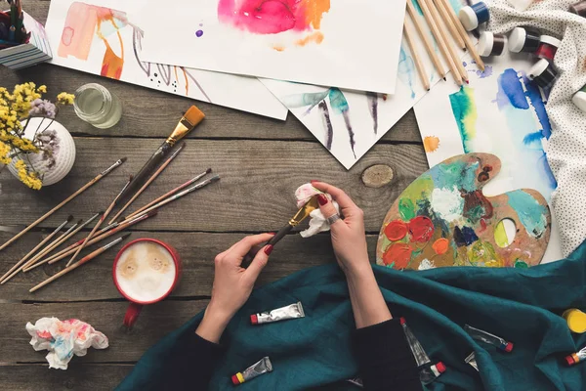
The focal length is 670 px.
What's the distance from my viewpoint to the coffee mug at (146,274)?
~87.4 centimetres
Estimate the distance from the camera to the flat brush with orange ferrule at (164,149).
~91.3 centimetres
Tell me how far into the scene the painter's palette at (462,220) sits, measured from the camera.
~92.7 centimetres
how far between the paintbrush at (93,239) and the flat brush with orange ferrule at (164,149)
~15.7 centimetres
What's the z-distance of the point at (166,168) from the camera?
~92.4 centimetres
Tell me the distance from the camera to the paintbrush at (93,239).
~90.6 centimetres
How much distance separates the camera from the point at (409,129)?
~93.7 centimetres
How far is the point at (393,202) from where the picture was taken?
~93.1 centimetres
